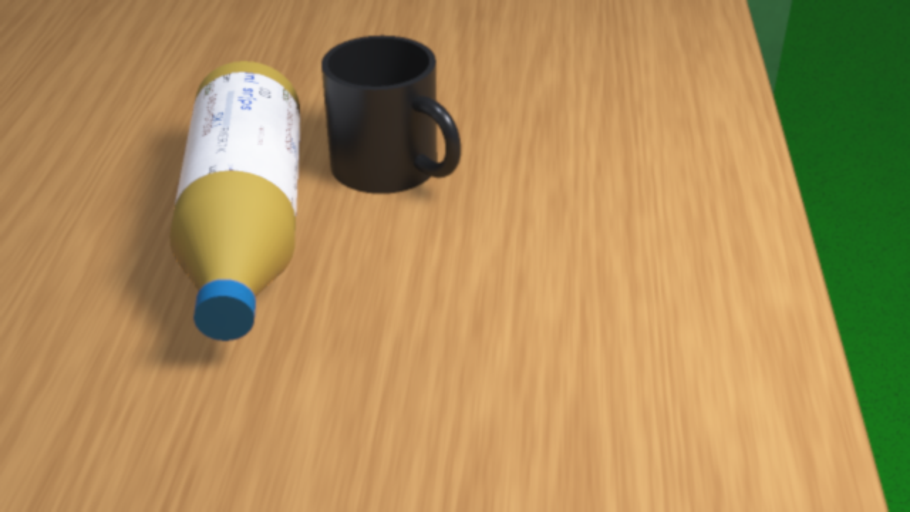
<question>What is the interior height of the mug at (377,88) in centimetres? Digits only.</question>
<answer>6.7</answer>
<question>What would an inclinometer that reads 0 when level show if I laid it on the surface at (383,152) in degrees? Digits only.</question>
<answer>90</answer>
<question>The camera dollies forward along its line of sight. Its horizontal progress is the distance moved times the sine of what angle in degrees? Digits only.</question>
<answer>52</answer>
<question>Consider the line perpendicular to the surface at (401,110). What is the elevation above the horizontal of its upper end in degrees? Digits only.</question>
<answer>0</answer>
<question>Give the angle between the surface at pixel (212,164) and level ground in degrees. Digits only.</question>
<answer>16</answer>
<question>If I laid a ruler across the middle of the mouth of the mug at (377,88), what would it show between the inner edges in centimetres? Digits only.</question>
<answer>6.3</answer>
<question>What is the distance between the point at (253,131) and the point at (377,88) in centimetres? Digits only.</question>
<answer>7.7</answer>
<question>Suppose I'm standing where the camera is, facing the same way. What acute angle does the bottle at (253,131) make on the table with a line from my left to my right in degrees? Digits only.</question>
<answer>85</answer>
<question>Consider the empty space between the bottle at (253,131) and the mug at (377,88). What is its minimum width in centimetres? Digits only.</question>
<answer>1.7</answer>
